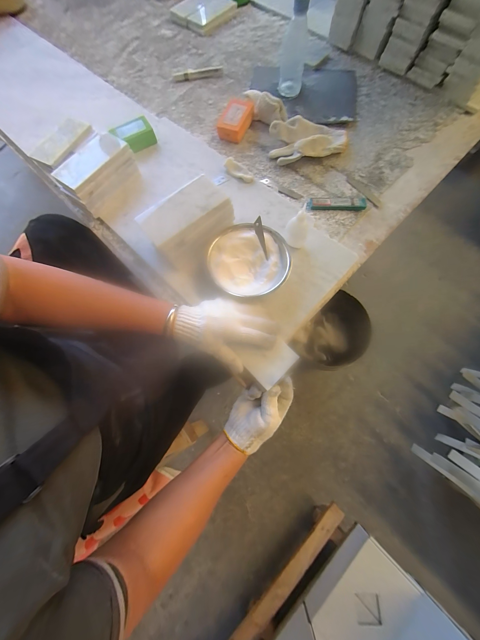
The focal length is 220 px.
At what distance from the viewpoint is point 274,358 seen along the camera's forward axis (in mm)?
358

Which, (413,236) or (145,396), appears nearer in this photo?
(145,396)

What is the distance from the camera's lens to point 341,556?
0.870 metres

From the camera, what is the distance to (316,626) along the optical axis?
78.8cm

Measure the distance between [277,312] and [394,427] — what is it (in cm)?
112.6

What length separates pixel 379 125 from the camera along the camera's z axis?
1.777 feet

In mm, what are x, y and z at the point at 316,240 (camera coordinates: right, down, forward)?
(155, -161, 439)

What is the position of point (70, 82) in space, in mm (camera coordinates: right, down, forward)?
(-452, -634, 581)

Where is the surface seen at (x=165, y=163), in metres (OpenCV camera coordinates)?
(-0.173, -0.365, 0.510)

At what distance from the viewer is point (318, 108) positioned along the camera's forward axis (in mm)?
566

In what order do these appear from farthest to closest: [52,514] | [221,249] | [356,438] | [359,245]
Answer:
[356,438] > [359,245] > [221,249] > [52,514]

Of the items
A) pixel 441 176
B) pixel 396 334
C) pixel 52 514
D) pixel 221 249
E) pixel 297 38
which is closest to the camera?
pixel 52 514

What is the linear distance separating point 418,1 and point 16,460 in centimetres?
106.9

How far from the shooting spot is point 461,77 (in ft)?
1.716

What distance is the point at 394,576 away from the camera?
0.751 metres

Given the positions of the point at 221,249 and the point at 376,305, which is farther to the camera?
the point at 376,305

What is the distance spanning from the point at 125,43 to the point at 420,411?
5.791 ft

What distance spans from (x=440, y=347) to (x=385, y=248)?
2.019 feet

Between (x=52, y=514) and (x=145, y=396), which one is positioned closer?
(x=52, y=514)

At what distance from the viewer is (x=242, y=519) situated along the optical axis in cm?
105.7

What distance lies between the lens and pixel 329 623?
2.560ft

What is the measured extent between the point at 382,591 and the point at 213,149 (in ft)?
4.883

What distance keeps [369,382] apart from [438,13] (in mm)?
1222
